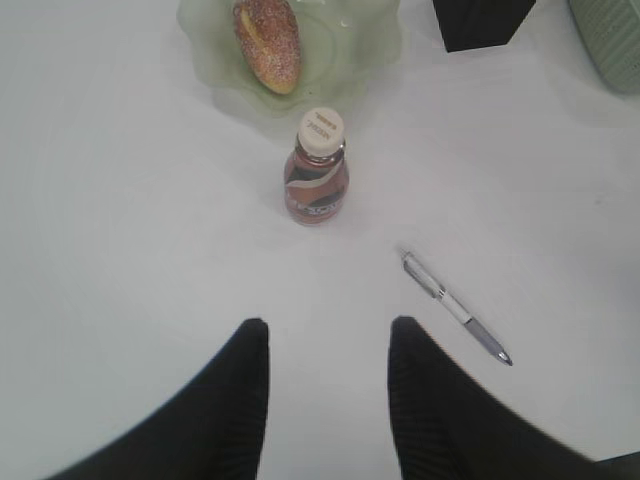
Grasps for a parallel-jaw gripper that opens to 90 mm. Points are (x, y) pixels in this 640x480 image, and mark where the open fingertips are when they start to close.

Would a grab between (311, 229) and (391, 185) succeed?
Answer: No

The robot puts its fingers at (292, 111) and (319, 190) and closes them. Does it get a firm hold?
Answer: Yes

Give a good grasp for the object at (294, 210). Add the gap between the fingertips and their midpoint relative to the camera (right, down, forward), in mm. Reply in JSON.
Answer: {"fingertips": [[280, 153], [358, 162]], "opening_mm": 58, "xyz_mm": [-1, -48, 362]}

